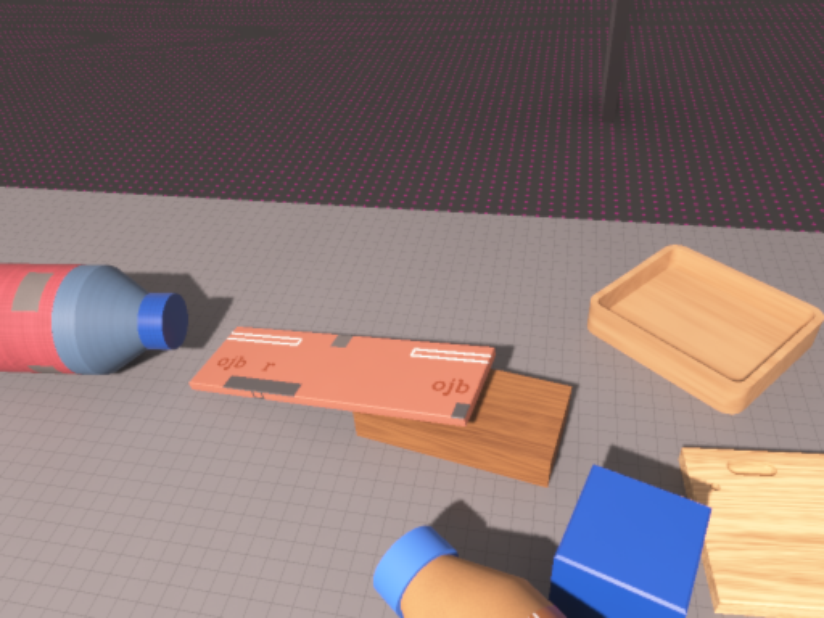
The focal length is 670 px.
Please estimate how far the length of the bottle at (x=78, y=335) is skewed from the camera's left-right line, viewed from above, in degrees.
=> 6
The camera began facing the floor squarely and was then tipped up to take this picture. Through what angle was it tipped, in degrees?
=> 50
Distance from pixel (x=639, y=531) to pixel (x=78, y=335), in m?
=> 0.270
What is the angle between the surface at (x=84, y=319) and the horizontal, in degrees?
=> 57
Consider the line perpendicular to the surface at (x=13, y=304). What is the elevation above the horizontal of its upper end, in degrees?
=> 55
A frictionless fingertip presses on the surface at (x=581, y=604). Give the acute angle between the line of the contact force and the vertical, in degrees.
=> 90
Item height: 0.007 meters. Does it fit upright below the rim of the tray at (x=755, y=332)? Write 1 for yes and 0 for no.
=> 1
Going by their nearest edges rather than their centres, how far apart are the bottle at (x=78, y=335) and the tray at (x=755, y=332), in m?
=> 0.220
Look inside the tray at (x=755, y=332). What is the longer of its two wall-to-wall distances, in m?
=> 0.084
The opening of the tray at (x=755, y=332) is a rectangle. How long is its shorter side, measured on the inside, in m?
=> 0.075
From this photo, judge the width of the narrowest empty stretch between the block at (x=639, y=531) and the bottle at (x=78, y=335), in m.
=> 0.218
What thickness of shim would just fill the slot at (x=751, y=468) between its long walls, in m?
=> 0.008
